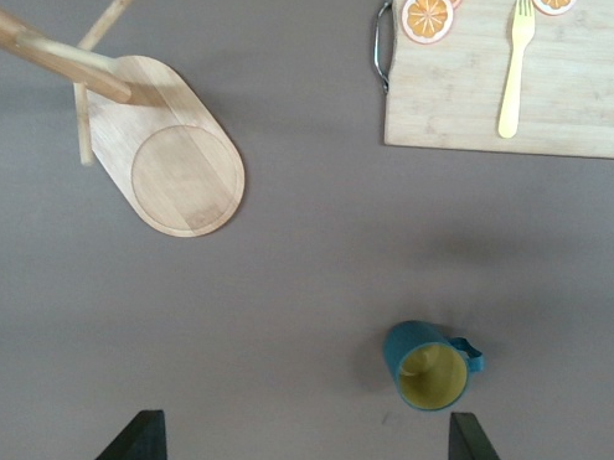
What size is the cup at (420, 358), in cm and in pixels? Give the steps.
True span: about 11.5 cm
Edge pixels: (388, 332), (462, 392)
Span in the image = sqrt((462 - 388)^2 + (392 - 332)^2) = 95 px
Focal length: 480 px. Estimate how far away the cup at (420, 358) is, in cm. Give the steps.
Depth = focal length * true span / span in the image = 480 * 11.5 / 95 = 58.1 cm
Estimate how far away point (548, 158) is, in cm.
60.2
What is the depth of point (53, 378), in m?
0.59
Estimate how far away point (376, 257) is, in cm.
60.1
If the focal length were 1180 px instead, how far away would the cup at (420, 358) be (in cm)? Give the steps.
Depth = focal length * true span / span in the image = 1180 * 11.5 / 95 = 142.8 cm
